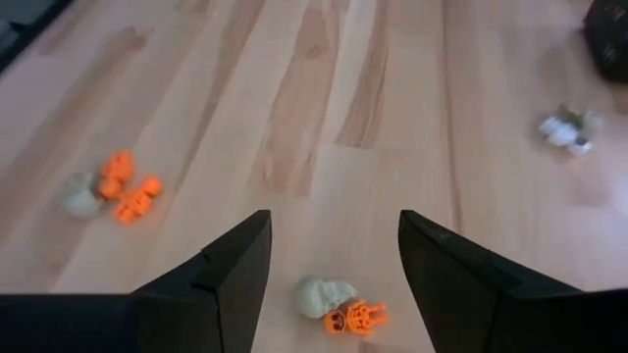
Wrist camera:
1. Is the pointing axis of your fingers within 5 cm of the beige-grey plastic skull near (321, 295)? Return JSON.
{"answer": false}
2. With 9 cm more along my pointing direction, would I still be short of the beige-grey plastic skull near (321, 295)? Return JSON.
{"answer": false}
